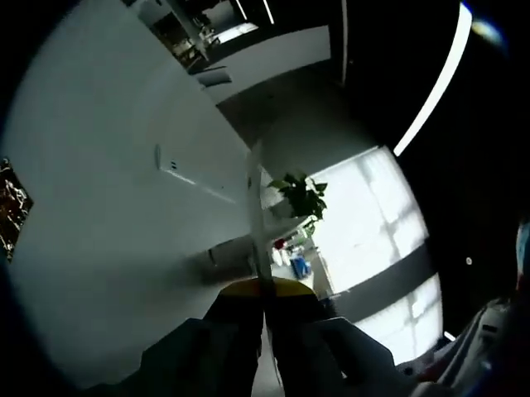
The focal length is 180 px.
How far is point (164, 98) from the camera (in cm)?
32.7
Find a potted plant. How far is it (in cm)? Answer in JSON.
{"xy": [304, 194], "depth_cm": 105.1}
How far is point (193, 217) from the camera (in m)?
0.29
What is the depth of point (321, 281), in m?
2.21
